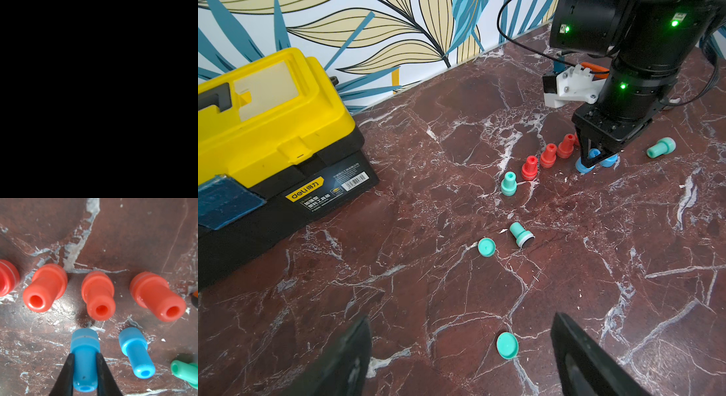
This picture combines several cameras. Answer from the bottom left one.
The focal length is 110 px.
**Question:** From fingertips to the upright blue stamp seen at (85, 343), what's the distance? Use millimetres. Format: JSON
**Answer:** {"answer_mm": 14}

